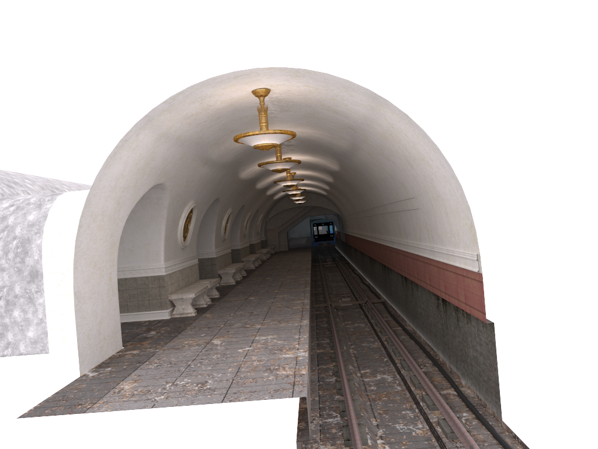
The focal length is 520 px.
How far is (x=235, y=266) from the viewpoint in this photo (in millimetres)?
18734

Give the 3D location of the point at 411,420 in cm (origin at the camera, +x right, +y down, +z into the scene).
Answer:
(164, 285, 754)

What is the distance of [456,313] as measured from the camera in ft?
29.2

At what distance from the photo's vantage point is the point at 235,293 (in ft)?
49.5

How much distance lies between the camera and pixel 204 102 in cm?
803

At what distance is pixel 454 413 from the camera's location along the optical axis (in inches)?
289

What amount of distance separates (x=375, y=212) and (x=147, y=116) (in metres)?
10.8

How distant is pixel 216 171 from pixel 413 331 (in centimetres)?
637

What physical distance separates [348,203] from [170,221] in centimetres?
1451

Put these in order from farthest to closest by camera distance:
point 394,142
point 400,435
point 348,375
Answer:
point 348,375
point 394,142
point 400,435

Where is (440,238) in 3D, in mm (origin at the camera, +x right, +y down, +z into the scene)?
(2475, 241, 9088)

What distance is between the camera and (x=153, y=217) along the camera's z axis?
36.9 feet

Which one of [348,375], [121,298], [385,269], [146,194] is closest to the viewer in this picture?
[348,375]

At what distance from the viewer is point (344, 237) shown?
122ft

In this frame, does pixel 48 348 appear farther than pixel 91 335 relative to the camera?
Yes

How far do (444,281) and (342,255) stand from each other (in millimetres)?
33716

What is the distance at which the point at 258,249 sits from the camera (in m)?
31.1

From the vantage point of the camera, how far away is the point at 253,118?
1018cm

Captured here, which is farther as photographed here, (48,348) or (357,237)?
(357,237)

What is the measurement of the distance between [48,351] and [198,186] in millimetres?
5348

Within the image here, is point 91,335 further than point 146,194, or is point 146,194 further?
point 146,194

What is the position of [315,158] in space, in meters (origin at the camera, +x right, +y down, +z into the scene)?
(0.51, -2.10, 16.53)

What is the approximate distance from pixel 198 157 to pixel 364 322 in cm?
712
